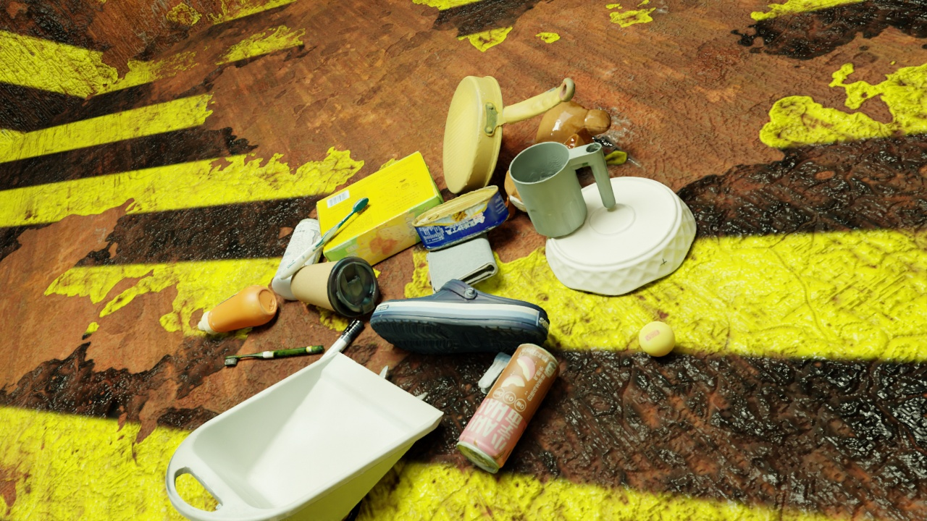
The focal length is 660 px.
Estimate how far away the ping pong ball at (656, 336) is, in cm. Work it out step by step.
Edge pixels: (638, 339), (675, 339)
Actual size ≈ 4.2 cm
Size in the image = 675 - 638 = 37 px
Depth = focal length · actual size / size in the image = 660 · 4.2 / 37 = 74.9 cm
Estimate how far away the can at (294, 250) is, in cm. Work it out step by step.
Edge pixels: (316, 219), (282, 298)
Actual size ≈ 14.7 cm
Size in the image = √((316 - 282)² + (298 - 219)²) = 86 px
Depth = focal length · actual size / size in the image = 660 · 14.7 / 86 = 112.8 cm
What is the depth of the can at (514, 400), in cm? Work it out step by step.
Edge pixels: (545, 349), (474, 464)
Actual size ≈ 15.6 cm
Size in the image = √((545 - 474)² + (464 - 349)²) = 135 px
Depth = focal length · actual size / size in the image = 660 · 15.6 / 135 = 76.3 cm
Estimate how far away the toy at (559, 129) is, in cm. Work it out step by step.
Edge pixels: (508, 209), (606, 112)
Actual size ≈ 21.1 cm
Size in the image = √((606 - 508)² + (209 - 112)²) = 138 px
Depth = focal length · actual size / size in the image = 660 · 21.1 / 138 = 100.9 cm
